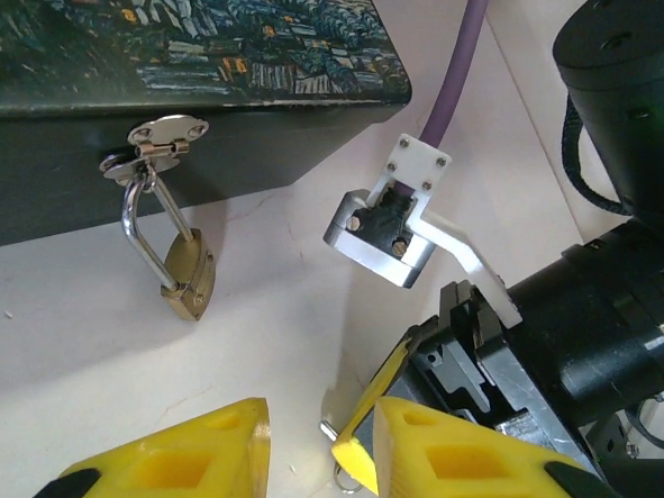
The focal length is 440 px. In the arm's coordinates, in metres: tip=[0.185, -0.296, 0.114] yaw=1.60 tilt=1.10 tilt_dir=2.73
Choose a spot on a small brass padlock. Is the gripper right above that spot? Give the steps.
Small brass padlock: at (187, 273)
Going straight down, the gripper lands at: (151, 442)
Error right in the picture ≈ -0.006 m (as if seen from straight overhead; perspective puts the point's pixel right of the landing spot)
Error up in the picture ≈ 0.056 m
Picture right, in the arm's axes = (cos(yaw), sin(yaw)) = (cos(1.60), sin(1.60)) = (-0.029, 1.000)
Picture up, in the arm's axes = (-sin(yaw), cos(yaw)) = (-1.000, -0.029)
Move = error right × picture right + error up × picture up = -0.006 × (-0.029, 1.000) + 0.056 × (-1.000, -0.029) = (-0.056, -0.008) m
Goal = tip + move = (0.185, -0.296) + (-0.056, -0.008) = (0.129, -0.304) m
Distance to move = √((-0.056)² + (-0.008)²) = 0.057 m
Lined up (within 0.02 m)? 0.057 ≥ 0.02, so no
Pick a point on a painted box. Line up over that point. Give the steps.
Painted box: at (289, 70)
Going straight down, the gripper lands at: (151, 442)
Error right in the picture ≈ -0.006 m (as if seen from straight overhead; perspective puts the point's pixel right of the landing spot)
Error up in the picture ≈ 0.108 m
Picture right, in the arm's axes = (cos(yaw), sin(yaw)) = (cos(1.60), sin(1.60)) = (-0.029, 1.000)
Picture up, in the arm's axes = (-sin(yaw), cos(yaw)) = (-1.000, -0.029)
Move = error right × picture right + error up × picture up = -0.006 × (-0.029, 1.000) + 0.108 × (-1.000, -0.029) = (-0.108, -0.009) m
Goal = tip + move = (0.185, -0.296) + (-0.108, -0.009) = (0.077, -0.305) m
Distance to move = √((-0.108)² + (-0.009)²) = 0.108 m
Lined up to begin with (within 0.02 m)? 0.108 ≥ 0.02, so no
